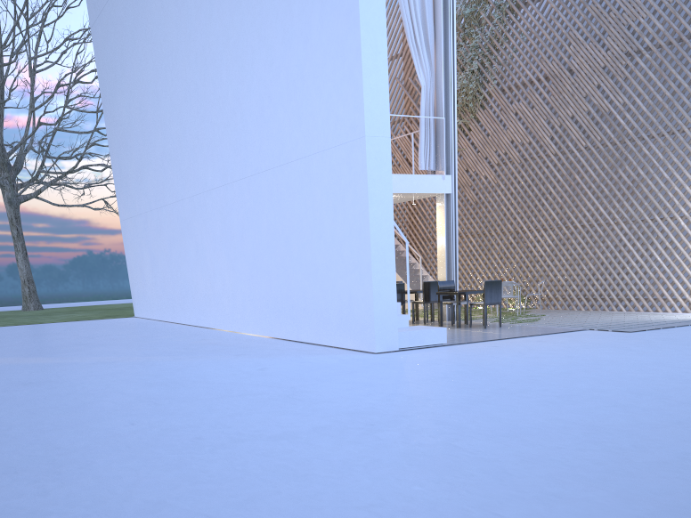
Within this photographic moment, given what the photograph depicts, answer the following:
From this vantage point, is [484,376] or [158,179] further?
[158,179]

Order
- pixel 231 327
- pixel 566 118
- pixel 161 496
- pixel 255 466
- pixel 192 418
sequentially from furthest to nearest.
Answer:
pixel 566 118, pixel 231 327, pixel 192 418, pixel 255 466, pixel 161 496

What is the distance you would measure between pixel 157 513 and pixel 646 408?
2.01 metres

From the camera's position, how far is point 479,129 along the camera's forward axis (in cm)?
1005

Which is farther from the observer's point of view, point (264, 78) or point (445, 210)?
point (445, 210)

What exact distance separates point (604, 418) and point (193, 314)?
7.05m

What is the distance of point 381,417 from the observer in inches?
118

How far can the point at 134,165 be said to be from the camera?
10851 mm

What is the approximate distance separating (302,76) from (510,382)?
3202 mm

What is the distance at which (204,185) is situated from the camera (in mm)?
8366

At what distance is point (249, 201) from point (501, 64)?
13.4 feet

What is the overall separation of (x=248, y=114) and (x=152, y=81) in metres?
2.94

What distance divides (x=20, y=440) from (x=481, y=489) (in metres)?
1.97

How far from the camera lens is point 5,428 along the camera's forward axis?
10.6 feet

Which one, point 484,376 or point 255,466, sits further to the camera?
point 484,376

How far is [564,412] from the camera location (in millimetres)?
2912

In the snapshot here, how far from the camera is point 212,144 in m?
8.02

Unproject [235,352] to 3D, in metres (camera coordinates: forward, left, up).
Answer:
(5.91, 0.87, -0.71)

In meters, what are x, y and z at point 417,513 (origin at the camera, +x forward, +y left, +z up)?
(1.75, -0.18, -0.61)

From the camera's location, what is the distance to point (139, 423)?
318 cm

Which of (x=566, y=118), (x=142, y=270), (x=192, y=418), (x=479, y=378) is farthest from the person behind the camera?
(x=142, y=270)

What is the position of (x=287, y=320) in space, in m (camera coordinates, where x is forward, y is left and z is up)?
(6.70, 0.52, -0.53)

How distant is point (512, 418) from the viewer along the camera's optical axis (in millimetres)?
2845
